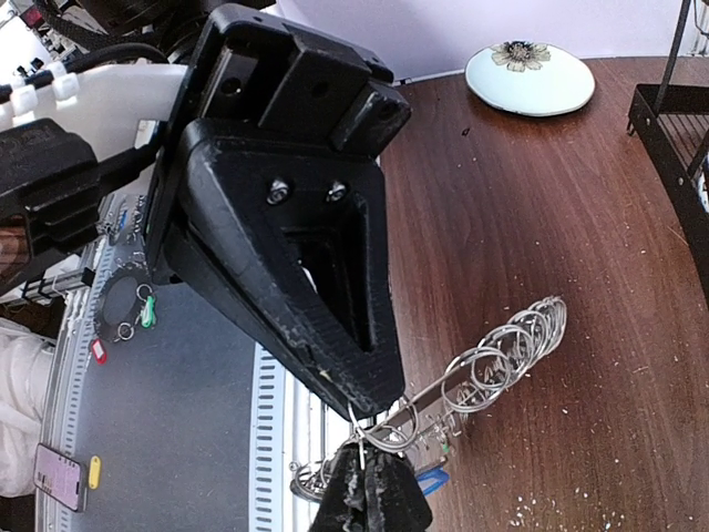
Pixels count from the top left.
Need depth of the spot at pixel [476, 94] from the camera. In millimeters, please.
about 480 mm
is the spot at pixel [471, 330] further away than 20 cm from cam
yes
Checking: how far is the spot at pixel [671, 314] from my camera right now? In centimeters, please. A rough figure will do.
about 29 cm
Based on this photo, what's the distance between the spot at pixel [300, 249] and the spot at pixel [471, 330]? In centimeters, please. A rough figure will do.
about 27 cm
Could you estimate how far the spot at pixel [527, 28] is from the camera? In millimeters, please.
about 514 mm
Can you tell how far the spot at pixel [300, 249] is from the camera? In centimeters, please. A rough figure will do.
about 13 cm
